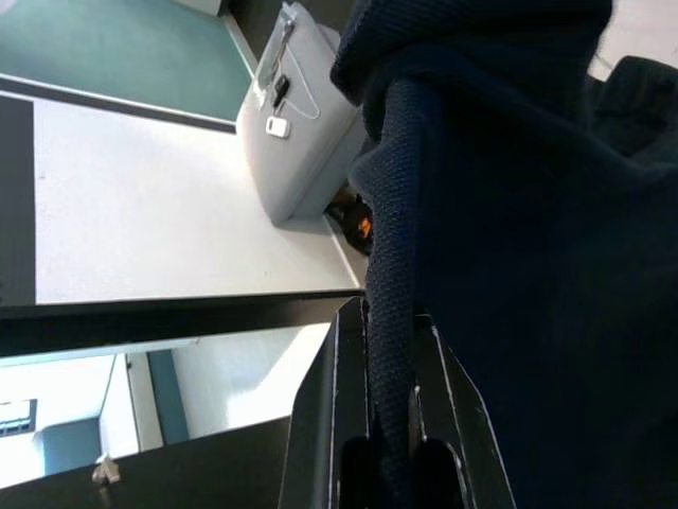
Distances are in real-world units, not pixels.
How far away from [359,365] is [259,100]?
134.8 cm

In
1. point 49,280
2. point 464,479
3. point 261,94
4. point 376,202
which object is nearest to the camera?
point 464,479

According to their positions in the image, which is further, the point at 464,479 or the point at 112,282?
the point at 112,282

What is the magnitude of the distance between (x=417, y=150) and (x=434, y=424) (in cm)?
4.9

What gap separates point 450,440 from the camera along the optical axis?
0.06m

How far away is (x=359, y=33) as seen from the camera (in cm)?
9.0

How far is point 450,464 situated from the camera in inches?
2.39

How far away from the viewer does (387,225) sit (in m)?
0.08

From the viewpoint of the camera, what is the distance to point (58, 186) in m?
1.06

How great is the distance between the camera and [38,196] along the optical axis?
1.02 metres

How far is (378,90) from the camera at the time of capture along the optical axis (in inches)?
3.67

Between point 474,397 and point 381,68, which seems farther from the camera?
point 381,68

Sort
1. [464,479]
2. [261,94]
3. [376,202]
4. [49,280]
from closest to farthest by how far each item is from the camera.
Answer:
[464,479]
[376,202]
[49,280]
[261,94]

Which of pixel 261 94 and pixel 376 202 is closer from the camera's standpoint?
pixel 376 202

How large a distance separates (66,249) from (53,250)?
0.03 m

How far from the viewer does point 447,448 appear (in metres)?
0.06

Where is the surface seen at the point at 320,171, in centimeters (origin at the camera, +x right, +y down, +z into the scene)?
(-5.1, -22.0, 116.6)

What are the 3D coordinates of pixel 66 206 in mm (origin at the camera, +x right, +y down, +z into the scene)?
(-662, -112, 1036)

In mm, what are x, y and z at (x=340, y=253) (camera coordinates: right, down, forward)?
(4, 5, 1333)

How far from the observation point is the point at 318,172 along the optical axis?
3.823 feet

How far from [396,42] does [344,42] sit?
0.01 meters

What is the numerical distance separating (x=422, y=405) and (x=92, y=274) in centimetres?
107.0
